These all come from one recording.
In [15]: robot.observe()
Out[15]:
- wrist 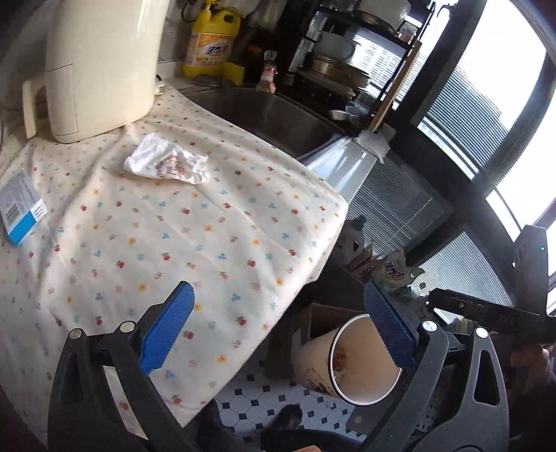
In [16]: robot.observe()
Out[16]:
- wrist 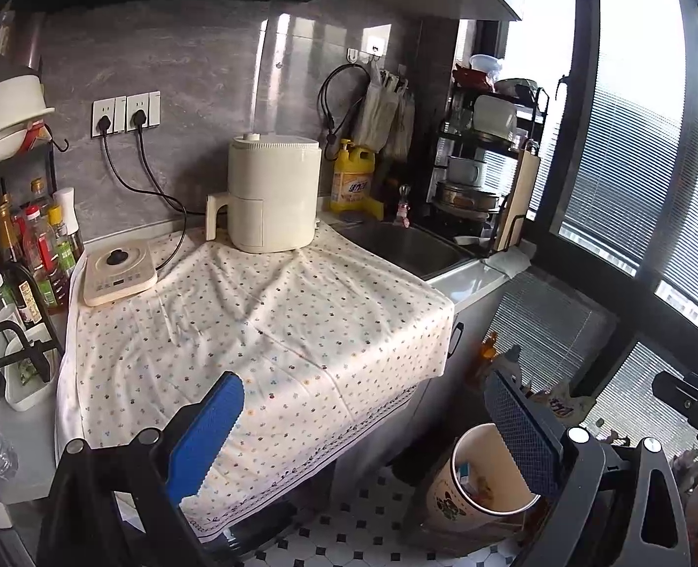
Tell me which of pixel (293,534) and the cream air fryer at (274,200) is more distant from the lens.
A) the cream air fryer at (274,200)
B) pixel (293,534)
B
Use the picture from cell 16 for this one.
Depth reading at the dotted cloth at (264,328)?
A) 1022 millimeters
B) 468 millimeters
B
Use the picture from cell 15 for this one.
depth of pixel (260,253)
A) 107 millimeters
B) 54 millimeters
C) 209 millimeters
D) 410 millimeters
C
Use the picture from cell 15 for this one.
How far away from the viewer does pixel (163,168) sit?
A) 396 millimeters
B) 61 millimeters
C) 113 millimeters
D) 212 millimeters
D
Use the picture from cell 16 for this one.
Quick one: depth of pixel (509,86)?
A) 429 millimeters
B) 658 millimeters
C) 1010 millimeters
B
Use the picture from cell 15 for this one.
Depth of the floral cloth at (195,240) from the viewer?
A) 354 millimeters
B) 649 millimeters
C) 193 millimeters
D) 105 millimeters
C
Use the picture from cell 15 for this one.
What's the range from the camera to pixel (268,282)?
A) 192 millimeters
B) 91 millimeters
A
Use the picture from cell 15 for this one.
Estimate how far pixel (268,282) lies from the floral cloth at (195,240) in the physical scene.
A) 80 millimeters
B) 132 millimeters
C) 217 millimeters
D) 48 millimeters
A
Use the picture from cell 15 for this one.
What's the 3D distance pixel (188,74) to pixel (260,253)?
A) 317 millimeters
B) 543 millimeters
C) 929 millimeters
B
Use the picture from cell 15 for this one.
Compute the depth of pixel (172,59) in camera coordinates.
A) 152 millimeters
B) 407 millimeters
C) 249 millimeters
B
